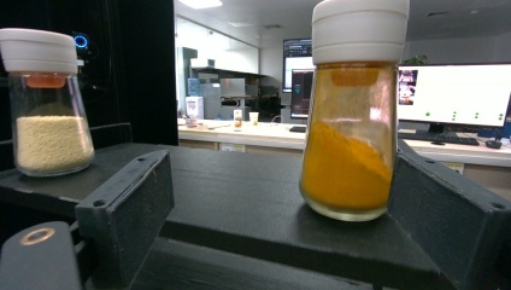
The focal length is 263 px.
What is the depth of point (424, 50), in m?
5.271
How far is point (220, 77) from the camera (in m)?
5.186
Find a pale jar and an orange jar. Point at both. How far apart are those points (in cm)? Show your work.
Pale jar: at (48, 109), depth ≈ 22.6 cm
Orange jar: at (352, 138), depth ≈ 15.4 cm
Difference in the image plane ≈ 23.8 cm
Depth difference = 22.6 - 15.4 = 7.2 cm
Straight-line distance = √(difference in the image plane² + depth difference²) = √(23.8² + 7.2²) = 24.9 cm
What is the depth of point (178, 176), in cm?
25.5
